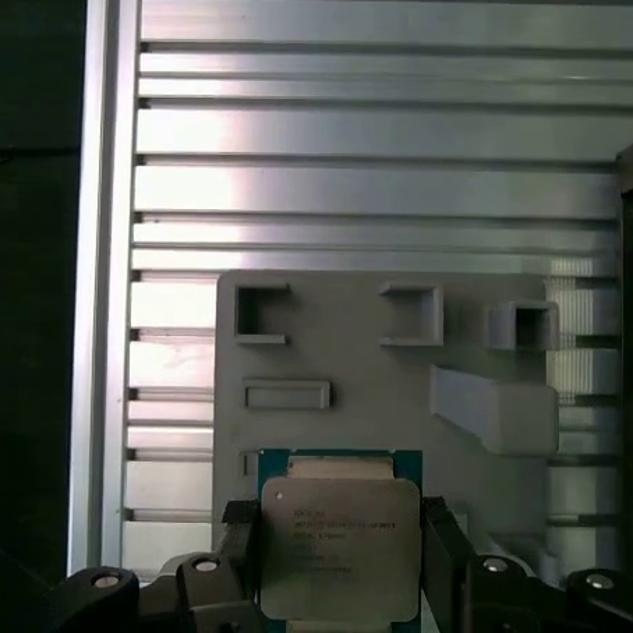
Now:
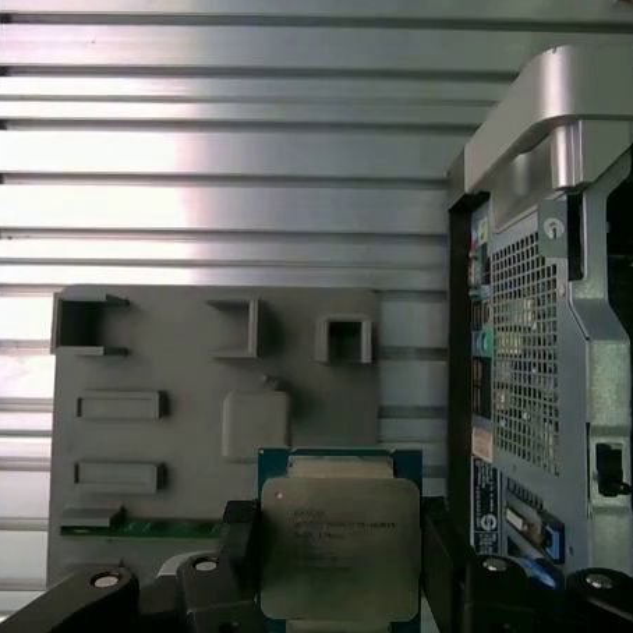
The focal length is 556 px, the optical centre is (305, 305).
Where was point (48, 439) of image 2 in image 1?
[207, 430]
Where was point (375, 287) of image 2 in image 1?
[540, 274]
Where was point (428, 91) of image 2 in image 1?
[591, 71]
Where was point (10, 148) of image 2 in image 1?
[158, 128]
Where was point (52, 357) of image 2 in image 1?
[210, 346]
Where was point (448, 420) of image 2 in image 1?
[622, 409]
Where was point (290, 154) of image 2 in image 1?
[451, 136]
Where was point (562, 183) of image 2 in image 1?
out of view
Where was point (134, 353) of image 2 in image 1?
[295, 341]
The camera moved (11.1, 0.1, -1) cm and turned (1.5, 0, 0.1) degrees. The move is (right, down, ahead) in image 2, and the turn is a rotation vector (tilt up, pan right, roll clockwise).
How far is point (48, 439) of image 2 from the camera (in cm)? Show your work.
Match in image 1: (207, 430)
Lens distortion: small
Without the rotation = (207, 430) rotated by (-1.5, 0, -0.1) degrees = (207, 446)
Shift in x = 207 − 48 = 159 px
Pixels from centre = 207 − 305 = -98 px
Depth = (focal length × move right − pixels from centre × move ahead) ÷ shift = (556 × 11.1 − (-98) × (-1)) ÷ 159 = (6171.6 − 98) ÷ 159 = 6073.6 ÷ 159 = 38.2 cm
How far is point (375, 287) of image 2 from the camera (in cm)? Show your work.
Match in image 1: (540, 274)
Lens distortion: small
Without the rotation = (540, 274) rotated by (-1.5, 0, -0.1) degrees = (540, 288)
Shift in x = 540 − 375 = 165 px
Pixels from centre = 540 − 305 = 235 px
Depth = (focal length × move right − pixels from centre × move ahead) ÷ shift = (556 × 11.1 − 235 × (-1)) ÷ 165 = (6171.6 − (-235)) ÷ 165 = 6406.6 ÷ 165 = 38.8 cm
